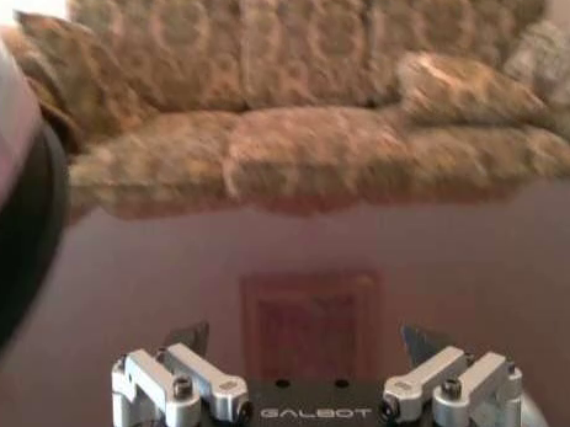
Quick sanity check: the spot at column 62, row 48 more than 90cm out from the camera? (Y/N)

Y

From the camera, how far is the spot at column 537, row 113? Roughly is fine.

128cm

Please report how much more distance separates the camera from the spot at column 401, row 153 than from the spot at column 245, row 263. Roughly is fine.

56cm

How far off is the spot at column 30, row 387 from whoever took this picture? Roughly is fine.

42cm

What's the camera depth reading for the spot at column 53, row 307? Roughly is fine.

54cm

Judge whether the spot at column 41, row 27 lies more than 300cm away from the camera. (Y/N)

N

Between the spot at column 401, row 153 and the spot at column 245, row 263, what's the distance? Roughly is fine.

72cm

